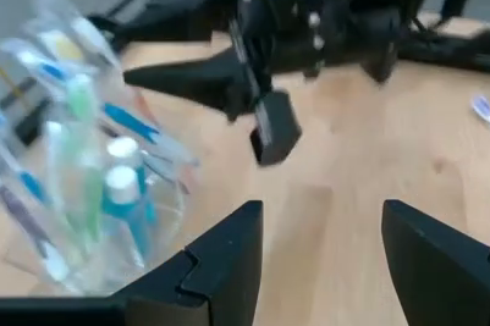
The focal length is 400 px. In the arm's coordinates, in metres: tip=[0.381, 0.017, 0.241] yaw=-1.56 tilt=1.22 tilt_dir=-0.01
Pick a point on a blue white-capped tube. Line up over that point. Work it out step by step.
Blue white-capped tube: pixel (120, 200)
Where the gripper would land: below the image
Offset right in the image ≈ -0.128 m
Offset up in the image ≈ 0.131 m
Image right, in the arm's axes = (cos(yaw), sin(yaw)) = (cos(-1.56), sin(-1.56)) = (0.011, -1.000)
Image up, in the arm's axes = (-sin(yaw), cos(yaw)) = (1.000, 0.011)
Move = offset right * image right + offset up * image up = -0.128 * (0.011, -1.000) + 0.131 * (1.000, 0.011) = (0.130, 0.129) m
Target = tip + move = (0.381, 0.017) + (0.130, 0.129) = (0.511, 0.146) m
Distance to move = sqrt(0.130^2 + 0.129^2) = 0.183 m
Lined up to begin with (within 0.02 m)? 0.183 >= 0.02, so no
